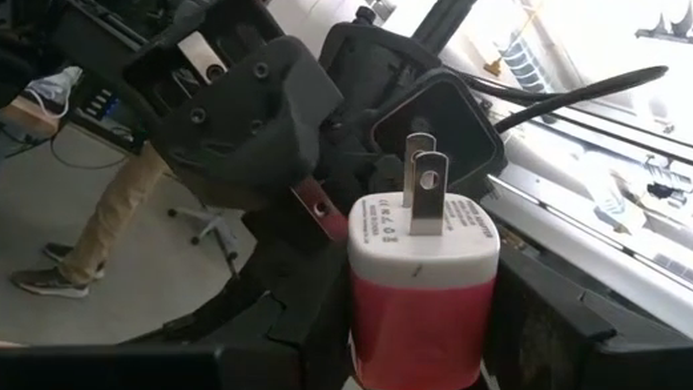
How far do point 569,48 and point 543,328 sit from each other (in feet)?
13.364

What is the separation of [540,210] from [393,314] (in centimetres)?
494.6

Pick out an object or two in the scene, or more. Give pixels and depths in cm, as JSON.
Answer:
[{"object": "pink charger plug", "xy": [423, 288], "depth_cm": 8.0}]

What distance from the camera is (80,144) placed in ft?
11.375

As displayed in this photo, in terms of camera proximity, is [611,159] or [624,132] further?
[611,159]

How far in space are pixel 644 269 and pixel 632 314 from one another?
500.1cm

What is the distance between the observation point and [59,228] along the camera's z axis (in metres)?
2.496

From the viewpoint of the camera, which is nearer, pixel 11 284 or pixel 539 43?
pixel 11 284

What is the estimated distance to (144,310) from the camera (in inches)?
91.04

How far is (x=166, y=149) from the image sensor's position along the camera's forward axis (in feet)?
0.475

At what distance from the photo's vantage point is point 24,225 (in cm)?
233.1

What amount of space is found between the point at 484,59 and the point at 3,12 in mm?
3778

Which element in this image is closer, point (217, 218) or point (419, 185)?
point (419, 185)

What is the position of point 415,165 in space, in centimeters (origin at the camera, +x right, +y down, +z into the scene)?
(1.4, -0.6, 8.7)

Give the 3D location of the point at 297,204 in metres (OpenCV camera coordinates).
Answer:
(-0.019, 0.003, 0.167)

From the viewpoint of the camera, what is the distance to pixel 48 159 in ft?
10.149

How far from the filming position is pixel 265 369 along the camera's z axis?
0.046m

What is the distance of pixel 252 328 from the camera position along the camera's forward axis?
0.208 feet
